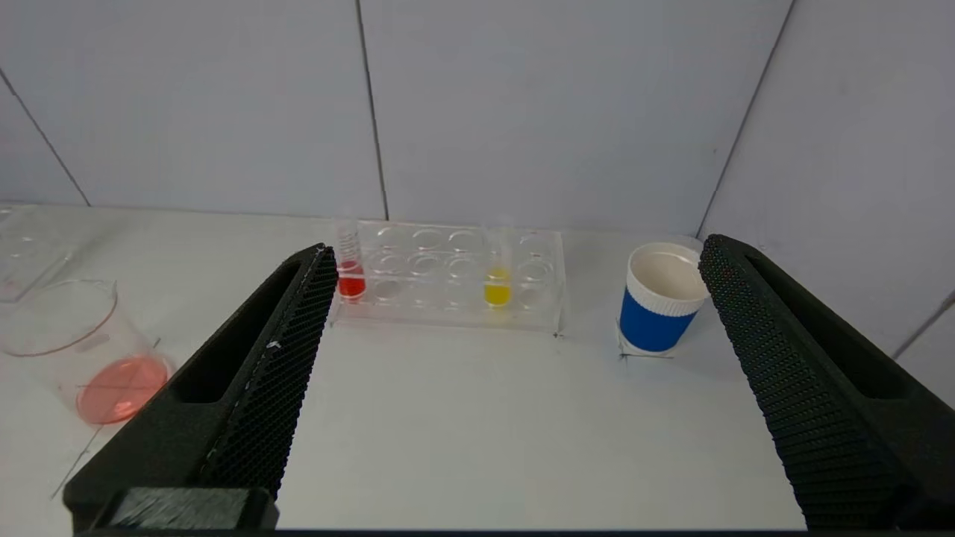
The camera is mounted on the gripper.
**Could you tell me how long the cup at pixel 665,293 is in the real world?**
10.7 centimetres

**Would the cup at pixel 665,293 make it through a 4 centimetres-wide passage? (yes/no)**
no

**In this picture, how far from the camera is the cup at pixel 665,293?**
44.9 centimetres

